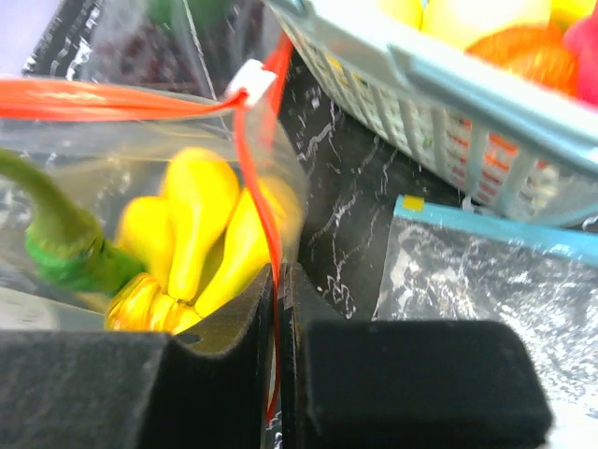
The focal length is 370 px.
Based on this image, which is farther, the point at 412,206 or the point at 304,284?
the point at 412,206

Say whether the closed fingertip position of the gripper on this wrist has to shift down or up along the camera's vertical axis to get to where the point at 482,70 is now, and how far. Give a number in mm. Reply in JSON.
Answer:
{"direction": "up", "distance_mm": 66}

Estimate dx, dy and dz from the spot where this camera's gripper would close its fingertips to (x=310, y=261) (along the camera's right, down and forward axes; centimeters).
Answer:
(1.7, 1.0, 14.9)

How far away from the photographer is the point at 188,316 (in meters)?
0.16

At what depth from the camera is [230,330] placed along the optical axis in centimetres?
7.9

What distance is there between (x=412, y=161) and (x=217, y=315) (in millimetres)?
240

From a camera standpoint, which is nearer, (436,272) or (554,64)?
(554,64)

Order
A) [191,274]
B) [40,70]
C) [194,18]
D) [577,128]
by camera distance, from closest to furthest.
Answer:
[577,128] → [191,274] → [194,18] → [40,70]

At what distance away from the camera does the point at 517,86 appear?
0.360ft

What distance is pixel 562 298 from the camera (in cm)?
23.0

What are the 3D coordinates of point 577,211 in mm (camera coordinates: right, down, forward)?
(143, -8, 186)

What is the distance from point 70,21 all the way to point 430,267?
21.95 inches

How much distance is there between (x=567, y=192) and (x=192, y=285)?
6.66 inches

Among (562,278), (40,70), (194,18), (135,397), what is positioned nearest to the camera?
(135,397)

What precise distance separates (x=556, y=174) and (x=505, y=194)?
0.211 ft

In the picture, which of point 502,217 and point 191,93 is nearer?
point 502,217

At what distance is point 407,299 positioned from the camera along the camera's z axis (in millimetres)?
266

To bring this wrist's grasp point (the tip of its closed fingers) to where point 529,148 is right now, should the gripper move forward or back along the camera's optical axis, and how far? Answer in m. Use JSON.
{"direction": "back", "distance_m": 0.034}

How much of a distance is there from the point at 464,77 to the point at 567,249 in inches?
6.53

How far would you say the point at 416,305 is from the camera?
10.35 inches

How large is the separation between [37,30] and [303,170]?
47.7 centimetres

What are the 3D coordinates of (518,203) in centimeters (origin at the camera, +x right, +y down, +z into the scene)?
(12.5, -1.4, 20.9)

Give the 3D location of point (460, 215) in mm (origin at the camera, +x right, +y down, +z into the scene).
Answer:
(112, -9, 256)

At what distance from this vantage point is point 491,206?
24.9cm

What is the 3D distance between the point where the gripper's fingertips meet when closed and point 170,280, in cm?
5.2

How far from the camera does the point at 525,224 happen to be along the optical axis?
232 mm

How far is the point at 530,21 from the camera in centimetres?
21.1
